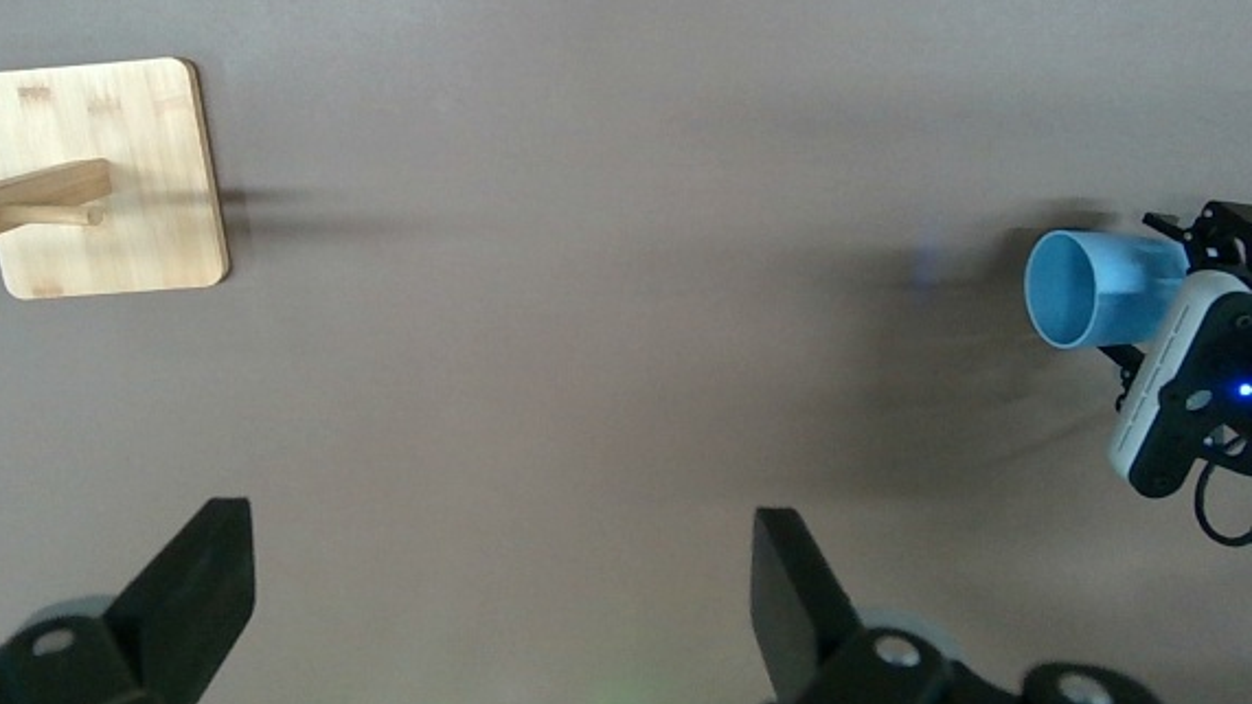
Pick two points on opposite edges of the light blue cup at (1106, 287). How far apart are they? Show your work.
True size ≈ 6.8 cm
Edges: (1106, 233), (1106, 345)
Size in pixels = 345 - 233 = 112 px
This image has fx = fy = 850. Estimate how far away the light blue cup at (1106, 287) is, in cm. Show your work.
Depth = focal length × true size / size in pixels = 850 × 6.8 / 112 = 51.6 cm
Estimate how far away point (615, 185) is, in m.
0.595
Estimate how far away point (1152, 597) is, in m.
0.665
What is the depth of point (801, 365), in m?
0.624
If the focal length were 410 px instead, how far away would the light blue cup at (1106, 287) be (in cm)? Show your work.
Depth = focal length × true size / size in pixels = 410 × 6.8 / 112 = 24.9 cm
